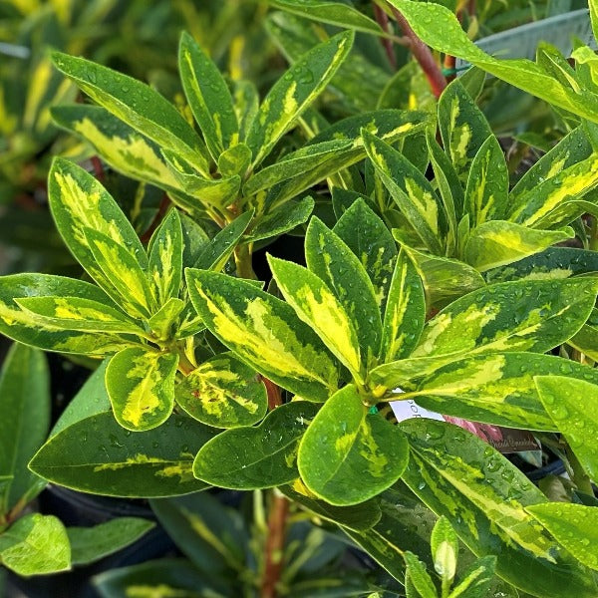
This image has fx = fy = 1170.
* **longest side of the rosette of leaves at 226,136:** 176mm
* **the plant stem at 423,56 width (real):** 9mm
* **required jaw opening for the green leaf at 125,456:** 39mm
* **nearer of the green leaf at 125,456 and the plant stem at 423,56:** the green leaf
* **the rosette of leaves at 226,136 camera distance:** 581mm
